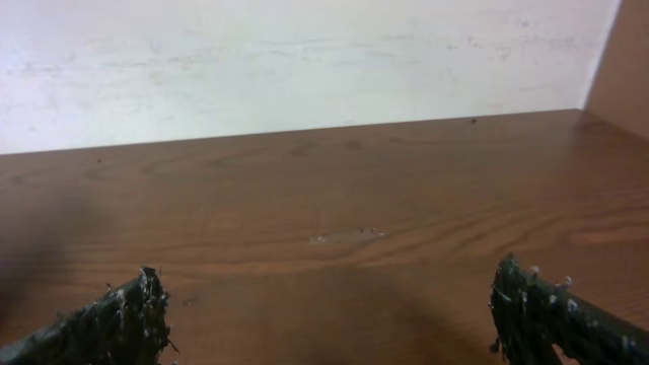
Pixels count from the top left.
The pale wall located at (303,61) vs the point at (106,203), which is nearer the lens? The point at (106,203) sits closer.
